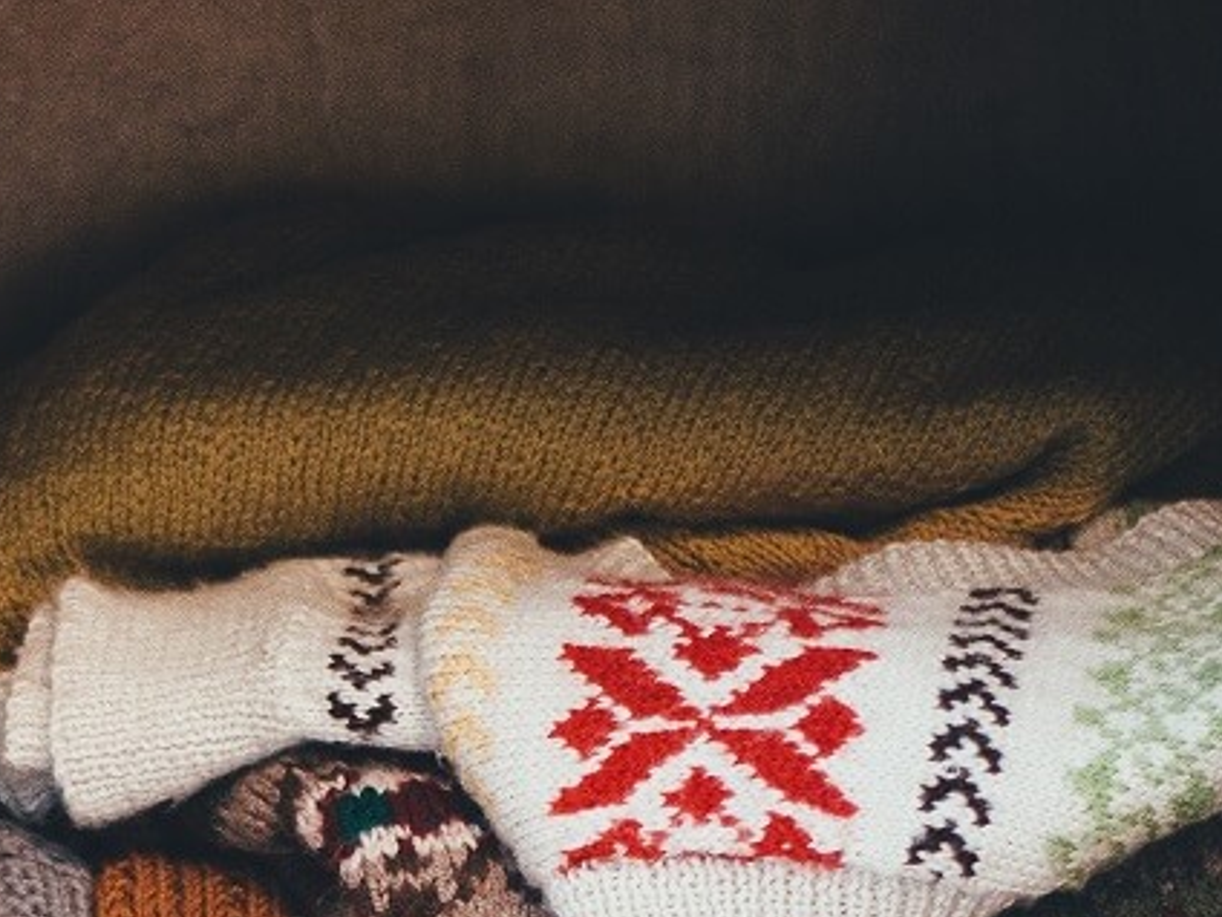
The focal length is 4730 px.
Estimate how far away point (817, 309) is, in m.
1.61
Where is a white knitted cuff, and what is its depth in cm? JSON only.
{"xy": [226, 679], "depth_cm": 150.0}
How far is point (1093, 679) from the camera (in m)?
1.41
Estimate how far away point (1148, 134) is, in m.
1.74
